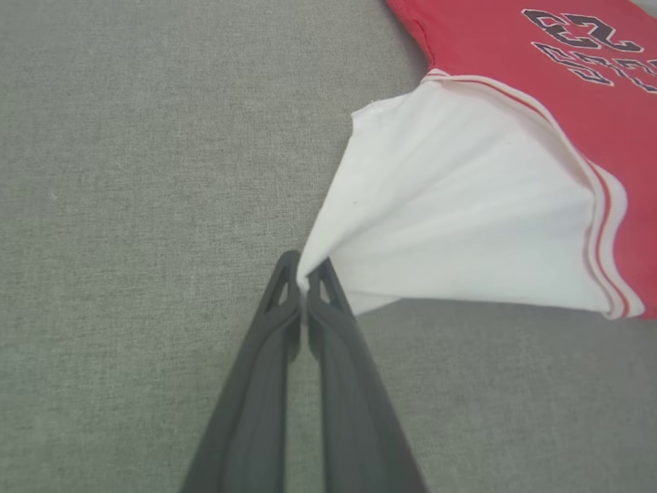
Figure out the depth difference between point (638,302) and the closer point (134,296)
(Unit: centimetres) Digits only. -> 2.7
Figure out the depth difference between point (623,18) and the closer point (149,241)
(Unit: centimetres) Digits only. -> 13.4
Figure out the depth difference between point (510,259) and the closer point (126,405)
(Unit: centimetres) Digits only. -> 3.5
